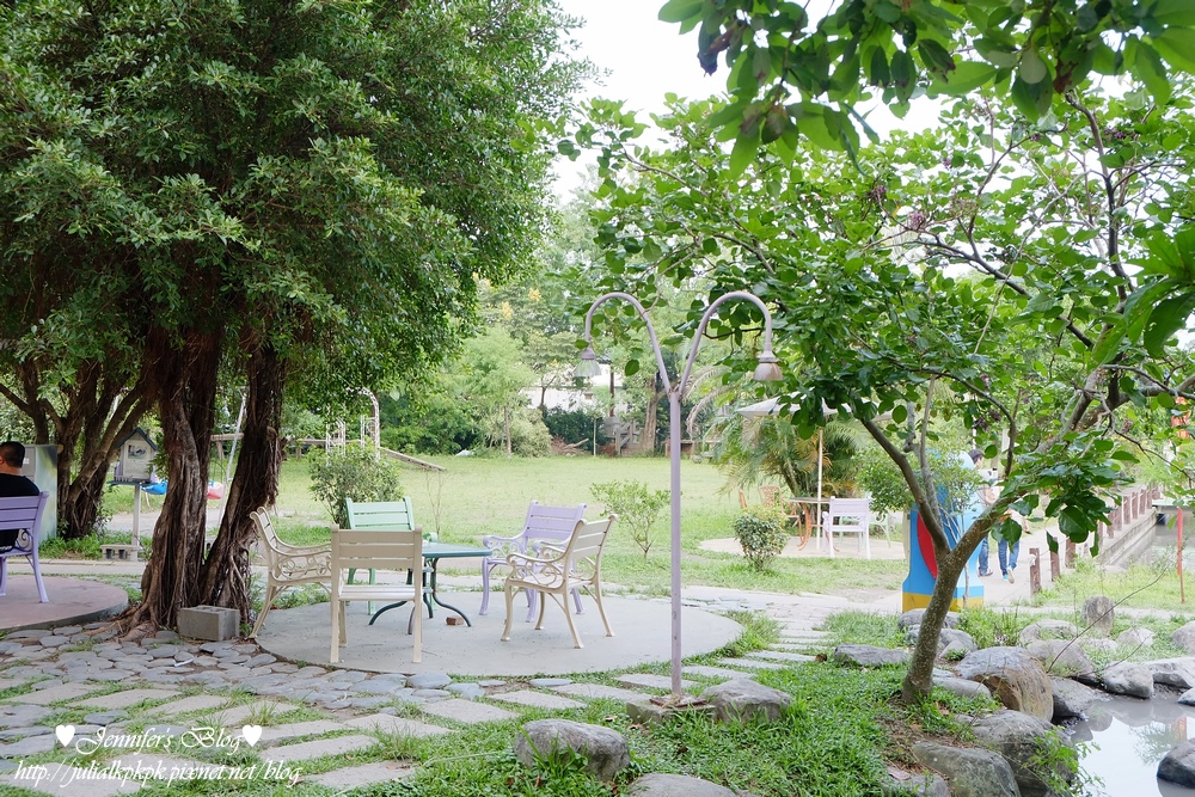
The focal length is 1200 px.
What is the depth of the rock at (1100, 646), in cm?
1060.0
